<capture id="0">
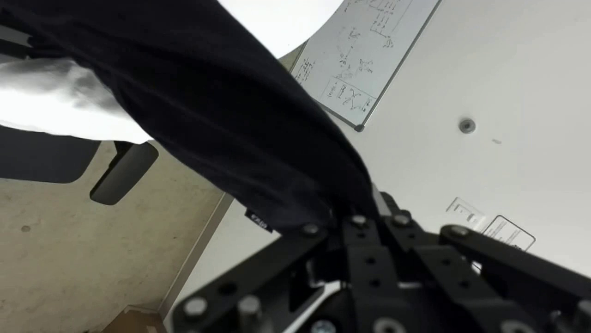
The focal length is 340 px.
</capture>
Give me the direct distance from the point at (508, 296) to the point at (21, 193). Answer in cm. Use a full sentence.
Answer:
The distance from the point at (508, 296) to the point at (21, 193) is 192 cm.
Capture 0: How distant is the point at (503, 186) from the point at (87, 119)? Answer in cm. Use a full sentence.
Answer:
Measured point to point, the point at (87, 119) and the point at (503, 186) are 138 cm apart.
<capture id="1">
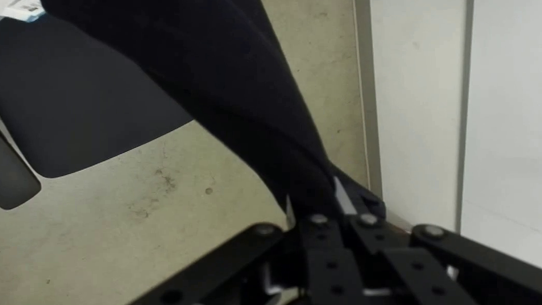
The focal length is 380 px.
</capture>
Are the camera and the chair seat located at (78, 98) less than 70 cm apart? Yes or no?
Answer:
No.
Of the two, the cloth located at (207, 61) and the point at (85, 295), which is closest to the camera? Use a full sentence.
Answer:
Between the cloth located at (207, 61) and the point at (85, 295), the lens is nearest to the cloth located at (207, 61).
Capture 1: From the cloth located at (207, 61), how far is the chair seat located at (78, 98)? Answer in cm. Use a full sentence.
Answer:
Going straight from the cloth located at (207, 61) to the chair seat located at (78, 98) covers 91 cm.
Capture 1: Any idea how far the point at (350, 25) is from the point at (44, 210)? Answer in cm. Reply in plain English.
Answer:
Straight-line distance, the point at (350, 25) to the point at (44, 210): 165 cm.
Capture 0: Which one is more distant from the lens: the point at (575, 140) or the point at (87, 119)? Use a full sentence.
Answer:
Looking at the point at (575, 140) and the point at (87, 119), the one further back is the point at (575, 140).
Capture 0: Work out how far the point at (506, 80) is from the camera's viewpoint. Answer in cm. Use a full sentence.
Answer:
The point at (506, 80) is at a depth of 131 cm.
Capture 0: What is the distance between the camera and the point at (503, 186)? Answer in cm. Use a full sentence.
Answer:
The point at (503, 186) lies at roughly 130 cm from the camera.
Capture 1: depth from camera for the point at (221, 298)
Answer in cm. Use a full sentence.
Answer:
The estimated depth of the point at (221, 298) from the camera is 10 cm.
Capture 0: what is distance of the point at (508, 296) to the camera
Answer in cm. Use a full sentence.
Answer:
The range from the camera to the point at (508, 296) is 11 cm.
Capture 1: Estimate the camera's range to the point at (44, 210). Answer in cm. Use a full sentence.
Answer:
The point at (44, 210) is at a depth of 141 cm.
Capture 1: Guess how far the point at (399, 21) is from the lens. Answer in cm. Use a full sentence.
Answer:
Looking through the camera, the point at (399, 21) is about 178 cm away.
